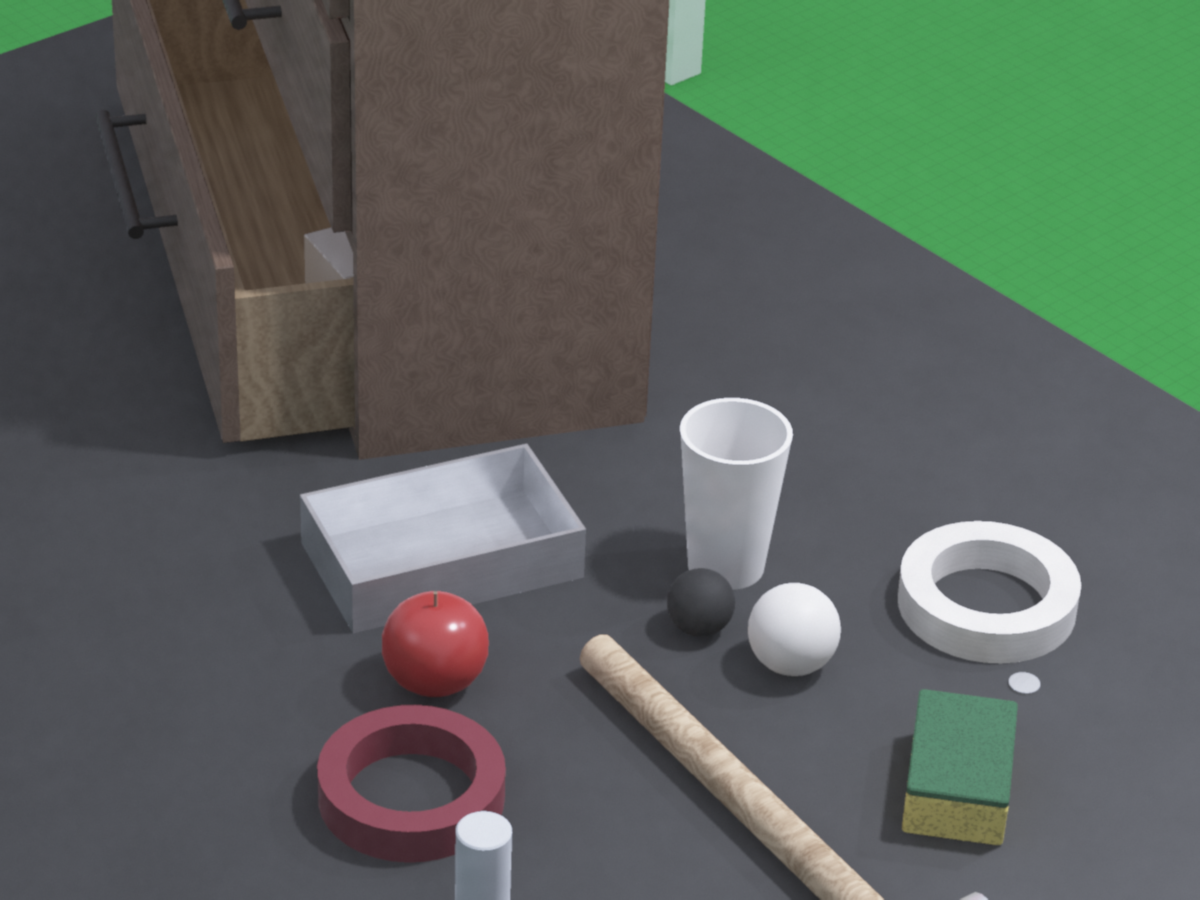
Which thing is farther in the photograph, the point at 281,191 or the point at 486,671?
the point at 281,191

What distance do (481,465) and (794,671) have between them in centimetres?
26.7

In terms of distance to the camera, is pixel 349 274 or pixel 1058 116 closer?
pixel 349 274

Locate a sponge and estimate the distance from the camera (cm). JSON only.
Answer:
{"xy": [960, 767], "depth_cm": 181.6}

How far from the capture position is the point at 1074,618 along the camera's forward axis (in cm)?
197.4

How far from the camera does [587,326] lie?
2.082m

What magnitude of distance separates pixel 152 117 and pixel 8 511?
1.147ft

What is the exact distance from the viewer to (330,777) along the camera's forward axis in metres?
1.807

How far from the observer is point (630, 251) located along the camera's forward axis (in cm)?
205.5

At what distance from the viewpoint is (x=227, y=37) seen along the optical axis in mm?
2444

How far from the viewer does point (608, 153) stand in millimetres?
2006

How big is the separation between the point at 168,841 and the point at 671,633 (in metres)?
0.354

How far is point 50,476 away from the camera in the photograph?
81.44 inches

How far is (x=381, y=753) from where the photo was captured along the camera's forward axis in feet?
6.084

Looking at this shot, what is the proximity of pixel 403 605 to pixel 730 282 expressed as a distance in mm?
502

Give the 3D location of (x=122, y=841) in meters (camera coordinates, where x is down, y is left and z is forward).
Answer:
(0.224, 0.274, 1.793)

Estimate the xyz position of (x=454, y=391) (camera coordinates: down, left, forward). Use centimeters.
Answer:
(-3.9, 9.7, 208.4)

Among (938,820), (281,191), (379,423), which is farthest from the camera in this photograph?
(281,191)
